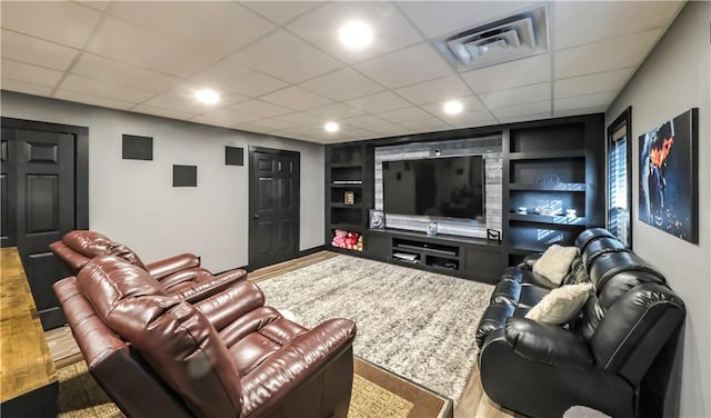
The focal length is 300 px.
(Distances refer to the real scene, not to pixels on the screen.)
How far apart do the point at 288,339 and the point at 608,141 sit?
387 cm

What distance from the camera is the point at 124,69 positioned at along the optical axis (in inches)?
87.4

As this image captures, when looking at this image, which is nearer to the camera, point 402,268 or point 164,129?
point 164,129

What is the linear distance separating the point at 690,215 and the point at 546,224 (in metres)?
2.90

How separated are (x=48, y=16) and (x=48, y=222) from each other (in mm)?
2399

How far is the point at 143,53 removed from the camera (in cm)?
196

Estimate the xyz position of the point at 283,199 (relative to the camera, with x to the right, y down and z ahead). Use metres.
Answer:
(-1.29, -0.17, 5.42)

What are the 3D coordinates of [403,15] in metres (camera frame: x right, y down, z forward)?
(0.25, -0.99, 1.54)

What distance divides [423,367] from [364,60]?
2295 millimetres

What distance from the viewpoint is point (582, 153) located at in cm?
363

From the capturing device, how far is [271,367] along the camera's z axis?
1.26 meters

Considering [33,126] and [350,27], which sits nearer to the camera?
[350,27]

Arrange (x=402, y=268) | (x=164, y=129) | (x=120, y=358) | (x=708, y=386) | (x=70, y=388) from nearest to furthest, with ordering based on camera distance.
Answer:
(x=120, y=358) → (x=708, y=386) → (x=70, y=388) → (x=164, y=129) → (x=402, y=268)

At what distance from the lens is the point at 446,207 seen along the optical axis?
4.78 meters

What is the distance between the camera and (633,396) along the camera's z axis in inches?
60.9

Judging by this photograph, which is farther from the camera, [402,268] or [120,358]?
[402,268]

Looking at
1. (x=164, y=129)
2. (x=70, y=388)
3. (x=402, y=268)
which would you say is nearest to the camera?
(x=70, y=388)

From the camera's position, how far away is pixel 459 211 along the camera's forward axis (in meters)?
4.66

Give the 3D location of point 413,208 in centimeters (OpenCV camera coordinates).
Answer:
(100, -1, 515)

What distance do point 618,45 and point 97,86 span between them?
3.90 meters

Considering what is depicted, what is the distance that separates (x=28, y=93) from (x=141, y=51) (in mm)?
1919

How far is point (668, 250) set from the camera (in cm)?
173

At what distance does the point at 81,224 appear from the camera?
320cm
